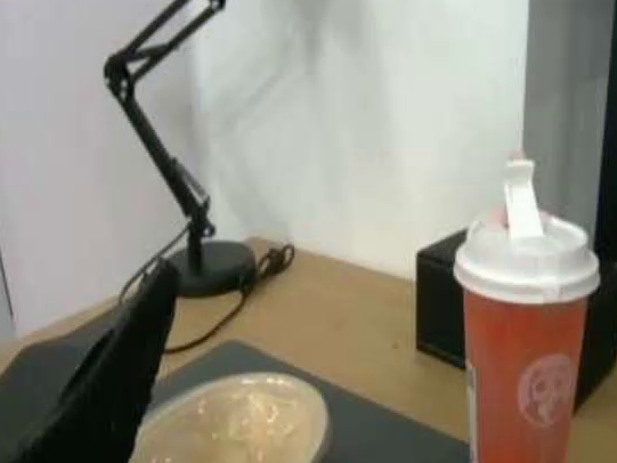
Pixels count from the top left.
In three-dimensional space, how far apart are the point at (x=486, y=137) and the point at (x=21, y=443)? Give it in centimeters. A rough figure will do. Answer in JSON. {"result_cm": 71}
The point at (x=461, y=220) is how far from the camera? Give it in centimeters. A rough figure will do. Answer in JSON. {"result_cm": 77}
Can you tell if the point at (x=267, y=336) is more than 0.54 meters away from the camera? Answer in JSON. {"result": true}
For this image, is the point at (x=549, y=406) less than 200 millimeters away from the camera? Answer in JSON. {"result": false}
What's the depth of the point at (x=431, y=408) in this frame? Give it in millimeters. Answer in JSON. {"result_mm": 557}
